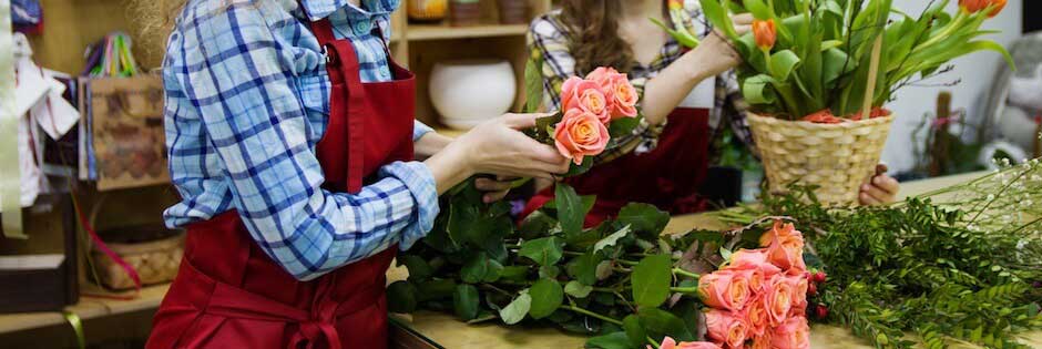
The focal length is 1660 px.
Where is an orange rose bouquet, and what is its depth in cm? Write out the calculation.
Pixel: (586, 115)
Edge pixels: (540, 141), (635, 89)
Apparent size = √((635 - 540)² + (141 - 89)²) = 108 px
Real size ≈ 14.1 cm
Depth = focal length · real size / apparent size = 1660 · 14.1 / 108 = 216.7 cm
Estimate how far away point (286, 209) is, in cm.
201.7
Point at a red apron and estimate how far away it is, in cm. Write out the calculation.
Pixel: (650, 172)
Edge pixels: (523, 214), (707, 147)
Apparent size = √((707 - 523)² + (214 - 147)²) = 196 px
Real size ≈ 36.0 cm
Depth = focal length · real size / apparent size = 1660 · 36.0 / 196 = 304.9 cm
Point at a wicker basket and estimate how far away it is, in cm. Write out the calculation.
Pixel: (820, 154)
Edge pixels: (756, 146), (878, 158)
Apparent size = √((878 - 756)² + (158 - 146)²) = 123 px
Real size ≈ 19.2 cm
Depth = focal length · real size / apparent size = 1660 · 19.2 / 123 = 259.1 cm
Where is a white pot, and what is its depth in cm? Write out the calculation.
Pixel: (471, 91)
Edge pixels: (430, 98), (516, 83)
Apparent size = √((516 - 430)² + (98 - 83)²) = 87 px
Real size ≈ 19.9 cm
Depth = focal length · real size / apparent size = 1660 · 19.9 / 87 = 379.7 cm
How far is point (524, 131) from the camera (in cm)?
223.3
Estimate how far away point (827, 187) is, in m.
2.608
